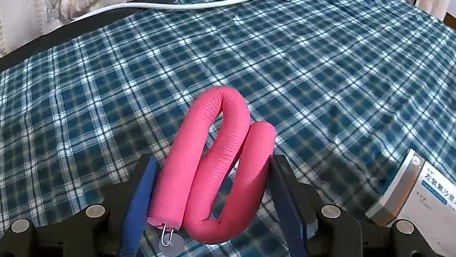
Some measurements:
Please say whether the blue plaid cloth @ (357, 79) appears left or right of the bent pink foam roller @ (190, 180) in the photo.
Right

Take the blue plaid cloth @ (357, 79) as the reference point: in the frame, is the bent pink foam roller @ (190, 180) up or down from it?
Down

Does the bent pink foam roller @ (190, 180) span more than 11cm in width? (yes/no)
No

